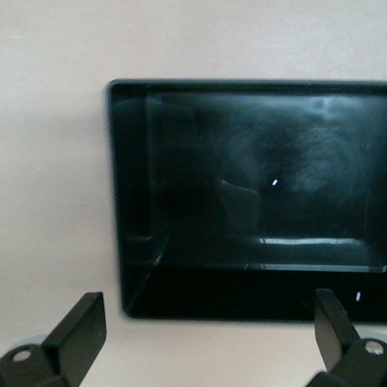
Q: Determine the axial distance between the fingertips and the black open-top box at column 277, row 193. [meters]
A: 0.273 meters
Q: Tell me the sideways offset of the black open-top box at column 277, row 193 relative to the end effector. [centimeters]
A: Right by 6.7 centimeters
